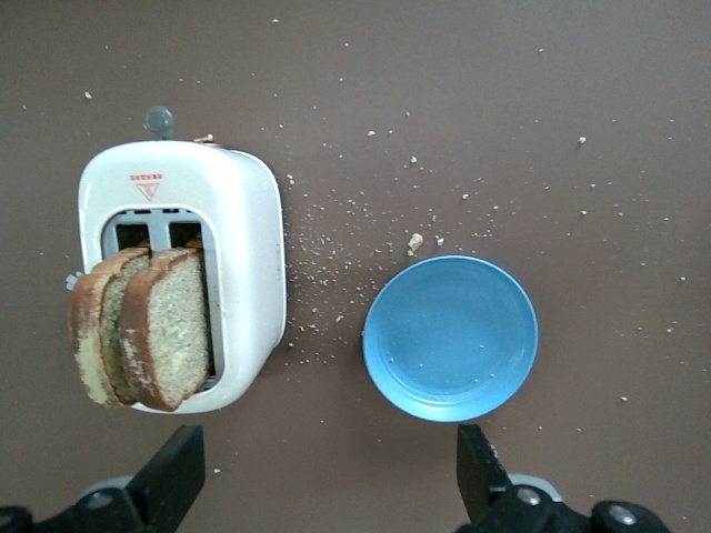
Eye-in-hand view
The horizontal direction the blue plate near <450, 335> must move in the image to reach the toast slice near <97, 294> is left.
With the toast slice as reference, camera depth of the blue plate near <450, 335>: farther.
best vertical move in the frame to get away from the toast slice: down
